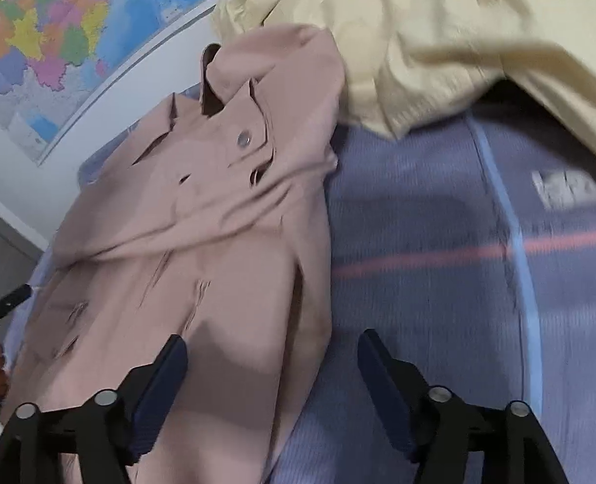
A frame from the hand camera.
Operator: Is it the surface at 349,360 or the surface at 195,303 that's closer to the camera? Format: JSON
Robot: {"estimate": "surface at 349,360"}
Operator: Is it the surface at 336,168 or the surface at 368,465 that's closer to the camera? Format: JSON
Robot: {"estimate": "surface at 368,465"}
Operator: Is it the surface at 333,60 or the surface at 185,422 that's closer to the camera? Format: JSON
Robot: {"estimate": "surface at 185,422"}
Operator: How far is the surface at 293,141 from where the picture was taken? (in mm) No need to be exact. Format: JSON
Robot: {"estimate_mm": 167}
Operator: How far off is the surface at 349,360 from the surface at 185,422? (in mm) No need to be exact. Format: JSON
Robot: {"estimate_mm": 74}
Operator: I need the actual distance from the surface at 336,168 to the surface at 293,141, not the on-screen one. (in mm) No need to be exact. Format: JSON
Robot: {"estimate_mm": 36}
